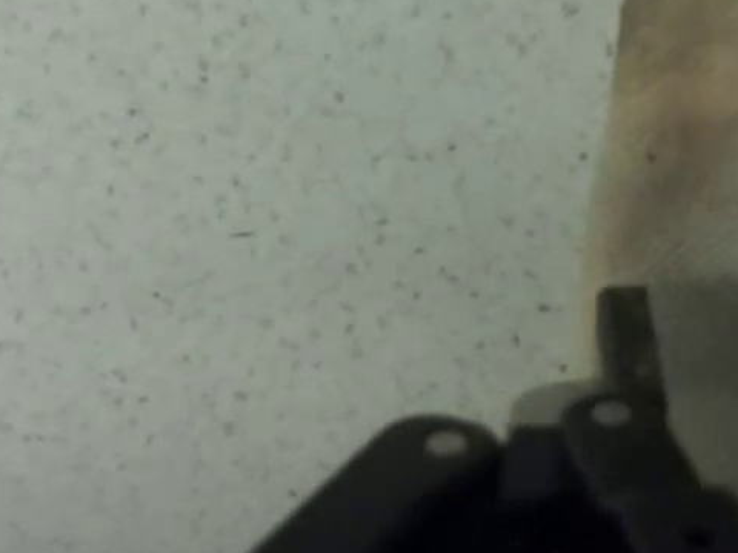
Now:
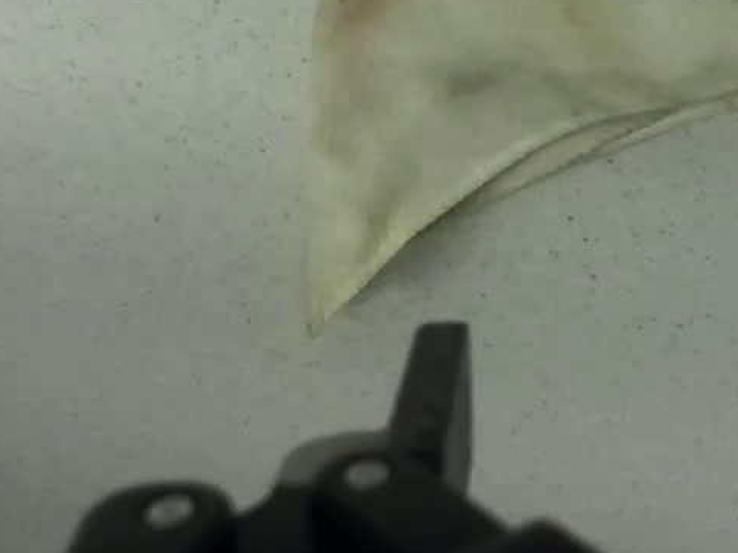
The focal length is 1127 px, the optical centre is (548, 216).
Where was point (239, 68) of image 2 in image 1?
[422, 340]
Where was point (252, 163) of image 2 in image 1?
hidden
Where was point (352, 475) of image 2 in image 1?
on the gripper
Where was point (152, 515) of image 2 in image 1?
on the gripper
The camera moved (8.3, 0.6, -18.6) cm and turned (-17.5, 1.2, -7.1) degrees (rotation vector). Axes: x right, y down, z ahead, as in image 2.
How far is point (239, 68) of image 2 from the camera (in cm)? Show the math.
Match in image 1: (422, 340)
Lens distortion: small
Corrected for the turn = (422, 340) rotated by (17.5, -1.2, 7.1) degrees = (403, -25)
Shift in x = 403 - 239 = 164 px
Pixels from centre = 403 - 548 = -145 px
Depth = (focal length · move right - pixels from centre · move ahead) / shift = (1127 · 8.3 - (-145) · (-18.6)) / 164 = (9354.1 - 2697) / 164 = 6657.1 / 164 = 40.6 cm
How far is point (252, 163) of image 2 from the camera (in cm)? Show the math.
Match in image 1: hidden, so can't triangulate
Depth ≈ 42.7 cm
